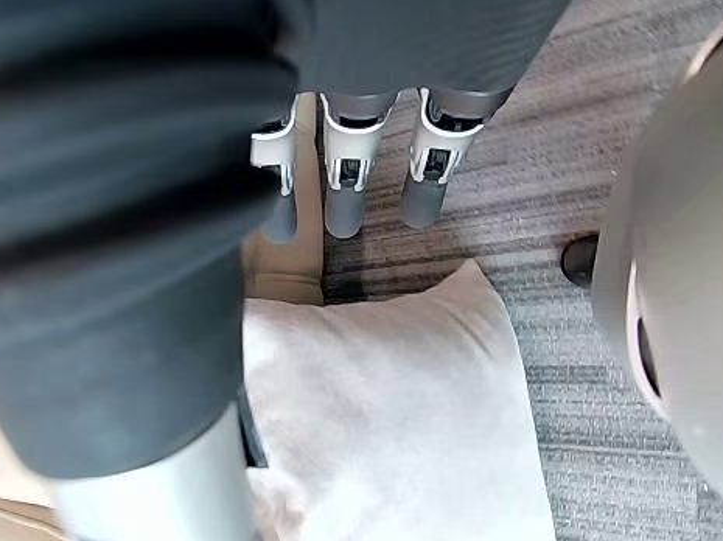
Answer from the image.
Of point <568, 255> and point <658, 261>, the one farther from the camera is point <568, 255>.
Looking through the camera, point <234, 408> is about 7.2 centimeters away.
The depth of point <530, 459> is 53.8 centimeters.
